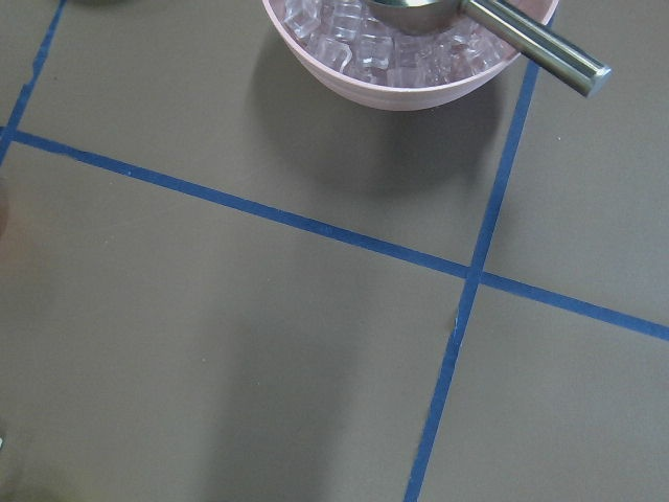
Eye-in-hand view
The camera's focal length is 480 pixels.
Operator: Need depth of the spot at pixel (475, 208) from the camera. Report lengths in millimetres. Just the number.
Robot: 375
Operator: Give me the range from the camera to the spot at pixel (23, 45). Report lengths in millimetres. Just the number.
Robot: 412
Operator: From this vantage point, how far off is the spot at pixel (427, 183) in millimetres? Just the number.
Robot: 380
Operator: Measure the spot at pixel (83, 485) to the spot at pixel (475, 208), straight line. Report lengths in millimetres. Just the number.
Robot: 361
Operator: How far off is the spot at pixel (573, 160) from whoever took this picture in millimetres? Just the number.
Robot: 378
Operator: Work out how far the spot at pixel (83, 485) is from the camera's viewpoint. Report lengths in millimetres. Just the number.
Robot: 357
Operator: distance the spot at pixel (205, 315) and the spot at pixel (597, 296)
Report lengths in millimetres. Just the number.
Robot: 297
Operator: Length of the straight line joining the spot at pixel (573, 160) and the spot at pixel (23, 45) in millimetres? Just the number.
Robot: 467
